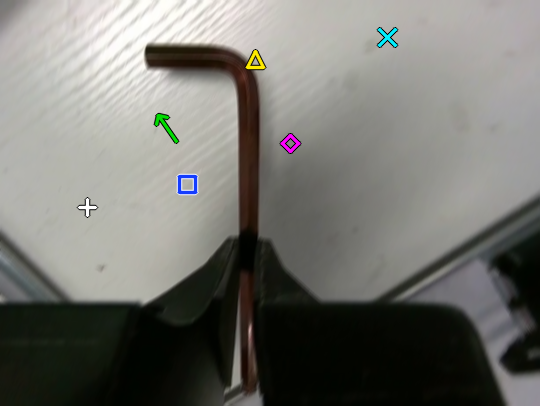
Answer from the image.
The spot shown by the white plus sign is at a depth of 15.5 cm.
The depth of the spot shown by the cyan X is 14.3 cm.
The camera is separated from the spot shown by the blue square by 15.6 cm.
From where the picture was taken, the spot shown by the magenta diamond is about 15.4 cm away.
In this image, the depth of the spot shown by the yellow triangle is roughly 14.2 cm.
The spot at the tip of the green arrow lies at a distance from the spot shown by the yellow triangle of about 4.7 cm.
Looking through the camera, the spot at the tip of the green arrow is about 14.6 cm away.
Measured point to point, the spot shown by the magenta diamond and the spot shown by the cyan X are 5.9 cm apart.
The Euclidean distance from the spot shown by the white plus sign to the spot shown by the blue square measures 4.7 cm.
